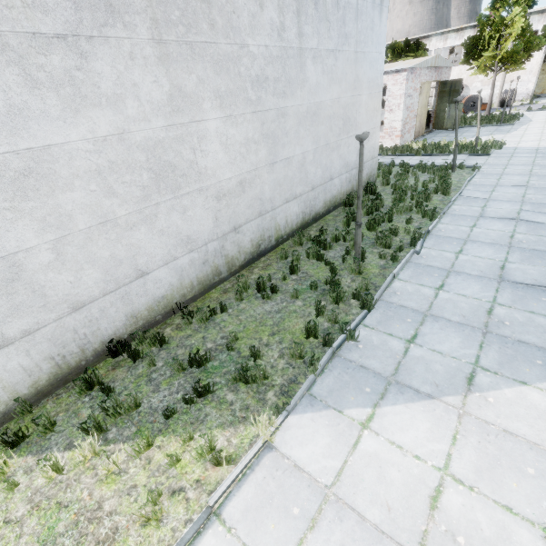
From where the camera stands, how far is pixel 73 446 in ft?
14.3

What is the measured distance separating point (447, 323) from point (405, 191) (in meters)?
8.09

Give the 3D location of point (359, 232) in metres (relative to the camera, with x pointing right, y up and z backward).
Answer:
(2.13, 1.01, -7.24)

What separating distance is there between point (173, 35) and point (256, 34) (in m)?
2.37

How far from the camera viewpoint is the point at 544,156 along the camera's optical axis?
15431 millimetres

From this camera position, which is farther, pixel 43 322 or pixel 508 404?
pixel 43 322

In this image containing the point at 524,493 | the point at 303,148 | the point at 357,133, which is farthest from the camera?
the point at 357,133

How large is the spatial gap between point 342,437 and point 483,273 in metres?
5.54

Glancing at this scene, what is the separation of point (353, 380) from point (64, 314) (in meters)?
5.16

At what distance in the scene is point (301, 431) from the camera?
163 inches

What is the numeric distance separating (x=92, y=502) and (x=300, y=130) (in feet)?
31.5

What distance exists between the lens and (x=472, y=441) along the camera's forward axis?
3843 millimetres

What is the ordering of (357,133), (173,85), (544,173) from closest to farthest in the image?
(173,85) < (357,133) < (544,173)

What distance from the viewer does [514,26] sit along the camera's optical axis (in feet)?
84.6

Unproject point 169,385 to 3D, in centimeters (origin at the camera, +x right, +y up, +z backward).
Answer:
(-185, -201, -515)

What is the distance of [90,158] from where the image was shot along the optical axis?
485 cm

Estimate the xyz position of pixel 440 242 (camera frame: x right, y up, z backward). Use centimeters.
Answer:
(492, 90, -865)

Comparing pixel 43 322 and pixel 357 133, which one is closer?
pixel 43 322

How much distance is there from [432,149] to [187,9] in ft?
59.6

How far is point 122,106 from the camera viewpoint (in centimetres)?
504

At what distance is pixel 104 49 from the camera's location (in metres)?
4.64

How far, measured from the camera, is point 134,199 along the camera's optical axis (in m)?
5.59

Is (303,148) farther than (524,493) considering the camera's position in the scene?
Yes
